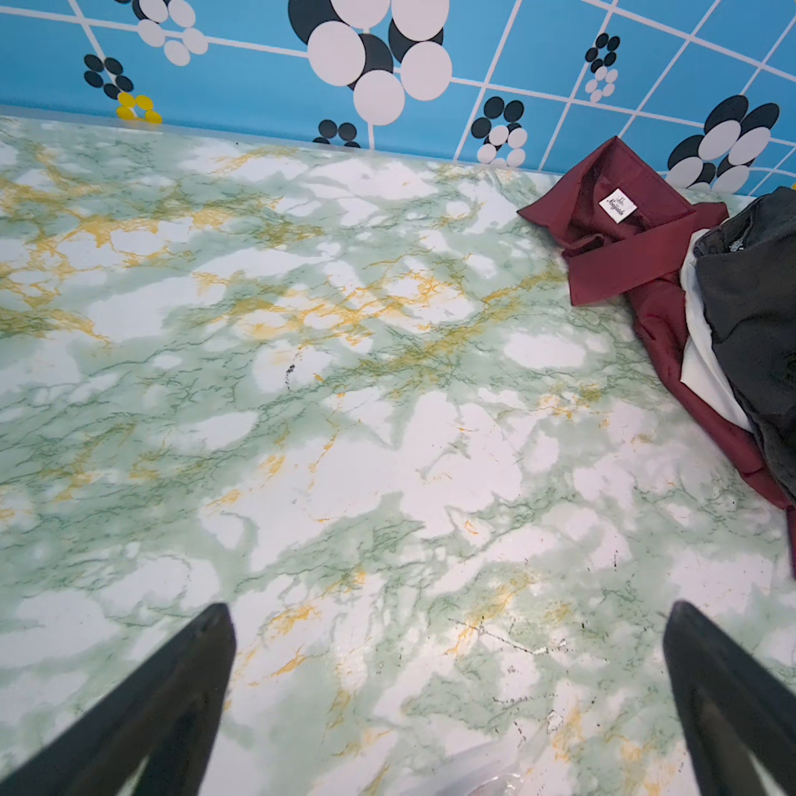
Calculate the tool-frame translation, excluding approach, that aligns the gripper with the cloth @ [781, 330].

29.6 centimetres to the right, then 5.4 centimetres down

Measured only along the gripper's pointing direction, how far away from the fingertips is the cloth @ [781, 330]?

roughly 29.3 centimetres

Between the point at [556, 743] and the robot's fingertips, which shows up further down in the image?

the point at [556, 743]

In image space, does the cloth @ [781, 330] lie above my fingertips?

yes

